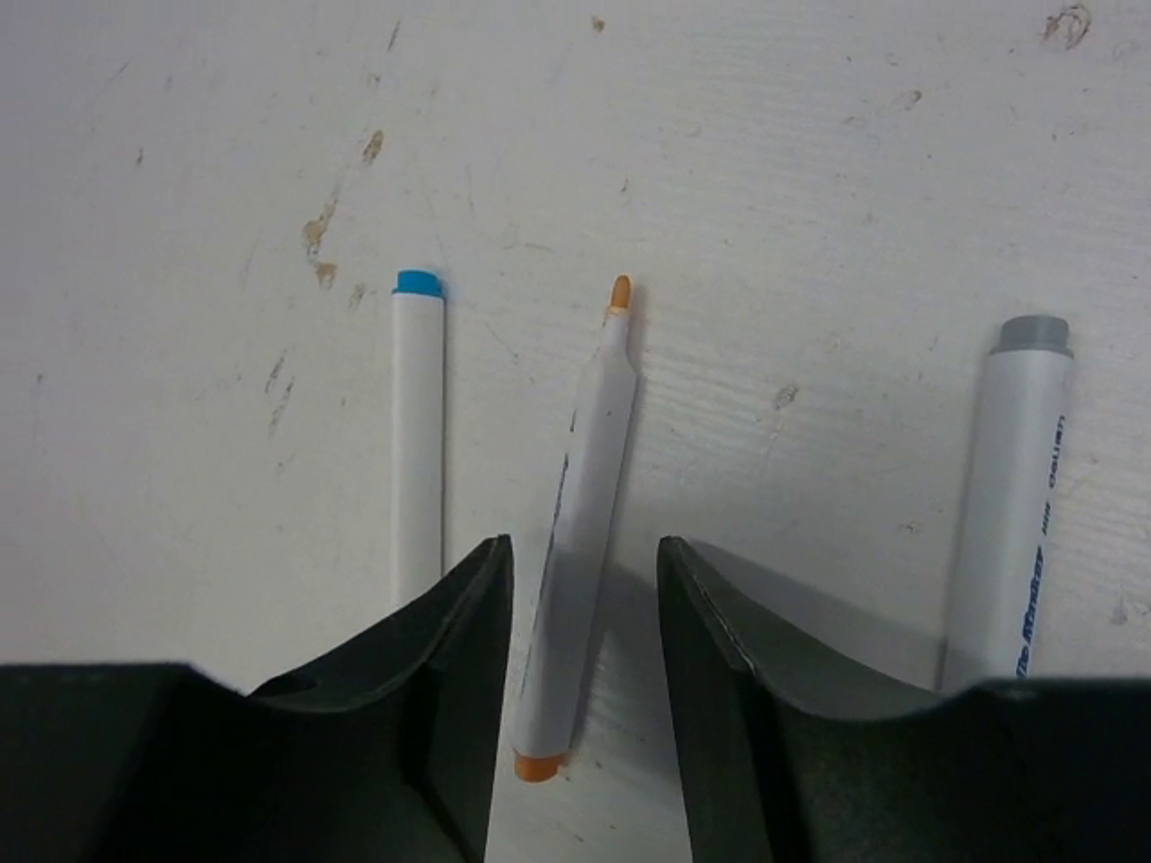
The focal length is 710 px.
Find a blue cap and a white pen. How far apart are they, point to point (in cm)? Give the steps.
Blue cap: at (421, 283), depth ~ 17.6 cm
White pen: at (581, 529), depth ~ 15.8 cm
Difference across the image ~ 7.1 cm
Depth difference = 17.6 - 15.8 = 1.8 cm
Straight-line distance = sqrt(difference across the image**2 + depth difference**2) = sqrt(7.1**2 + 1.8**2) = 7.3 cm
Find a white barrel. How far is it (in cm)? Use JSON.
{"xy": [1020, 423], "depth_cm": 12.0}
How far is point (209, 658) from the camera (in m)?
0.210
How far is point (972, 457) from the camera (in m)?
0.130
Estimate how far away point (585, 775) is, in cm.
15.8
